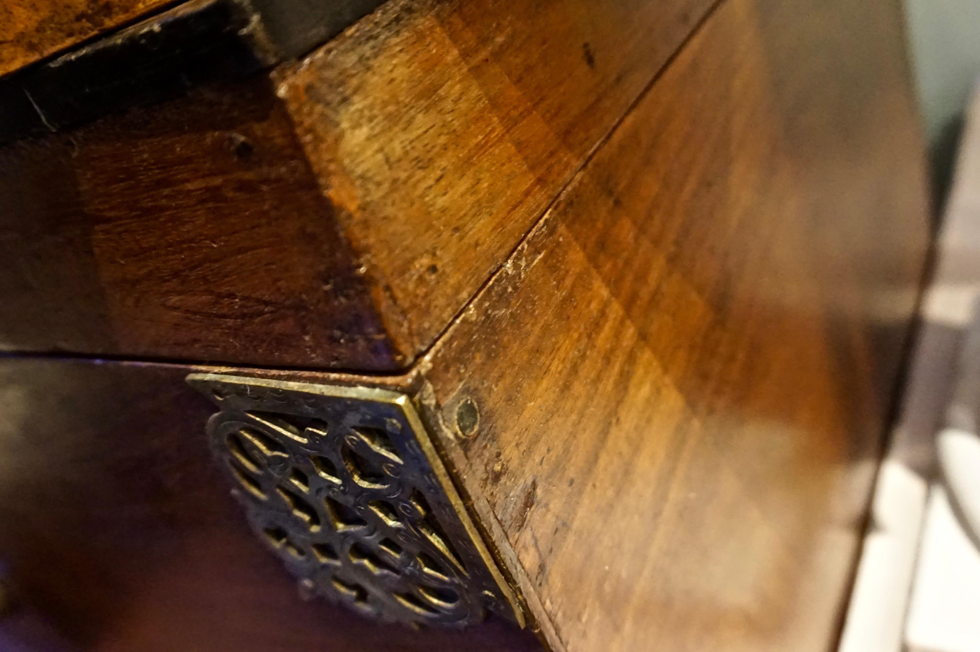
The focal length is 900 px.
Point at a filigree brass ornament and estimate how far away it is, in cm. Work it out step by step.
Location: (355, 500)
Edges: (193, 374), (522, 624)
Apparent size = sqrt((522 - 193)**2 + (624 - 374)**2) = 413 px
Physical size ~ 5.0 cm
Distance from the camera = focal length * physical size / apparent size = 900 * 5.0 / 413 = 10.9 cm
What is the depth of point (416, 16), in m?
0.092
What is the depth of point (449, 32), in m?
0.096
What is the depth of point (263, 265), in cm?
9.4
